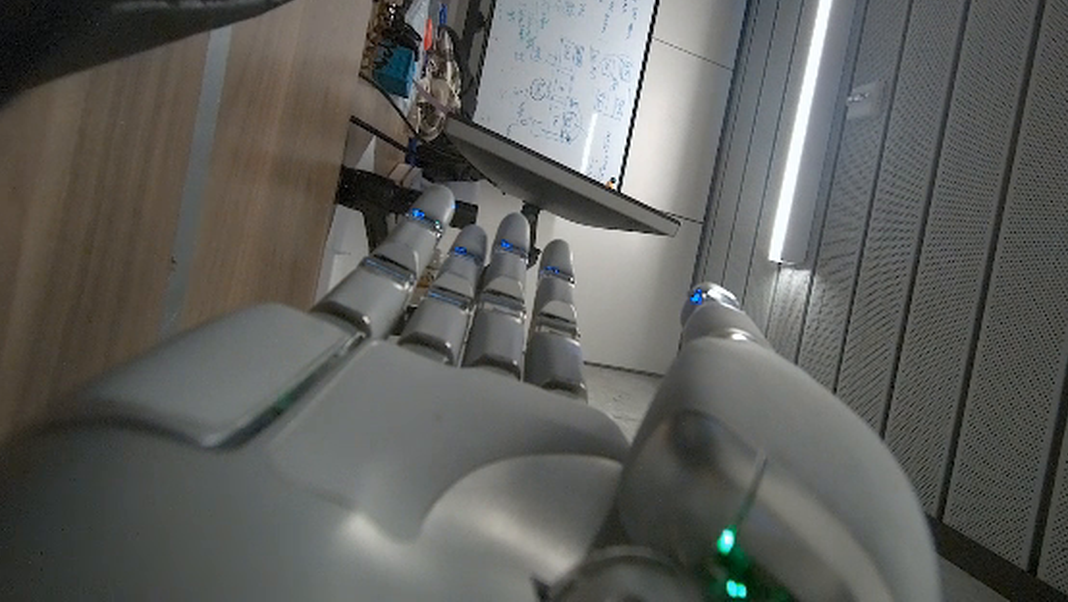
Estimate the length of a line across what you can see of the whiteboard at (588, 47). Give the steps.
Actual size ≈ 75.9 cm
Opposite edges: (491, 28), (644, 59)
Size in pixels = sqrt((644 - 491)^2 + (59 - 28)^2) = 156 px
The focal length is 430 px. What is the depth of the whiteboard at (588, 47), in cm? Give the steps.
Depth = focal length * actual size / size in pixels = 430 * 75.9 / 156 = 209.2 cm
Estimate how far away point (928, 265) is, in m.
1.357
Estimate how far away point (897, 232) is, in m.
1.471
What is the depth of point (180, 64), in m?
0.203
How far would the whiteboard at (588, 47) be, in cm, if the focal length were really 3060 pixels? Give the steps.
Depth = focal length * actual size / size in pixels = 3060 * 75.9 / 156 = 1488.8 cm
